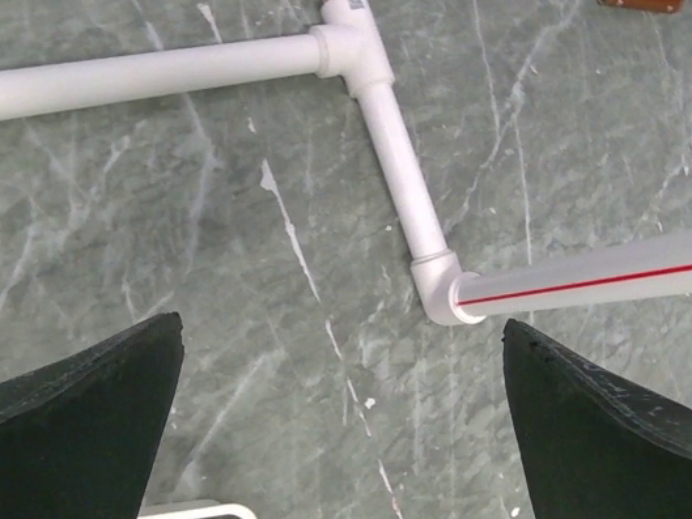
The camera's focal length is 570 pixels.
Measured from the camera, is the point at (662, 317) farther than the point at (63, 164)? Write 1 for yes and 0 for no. 1
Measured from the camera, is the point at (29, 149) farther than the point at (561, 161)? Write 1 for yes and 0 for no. 0
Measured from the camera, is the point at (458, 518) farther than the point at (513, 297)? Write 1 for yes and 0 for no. 1
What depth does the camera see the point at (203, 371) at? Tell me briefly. Somewhere near 13.5 inches.
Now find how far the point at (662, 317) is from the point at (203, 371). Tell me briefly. It comes to 15.7 inches.
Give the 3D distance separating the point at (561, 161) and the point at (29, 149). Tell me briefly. Looks like 15.6 inches.
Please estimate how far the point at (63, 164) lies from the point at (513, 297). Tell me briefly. About 10.5 inches apart.
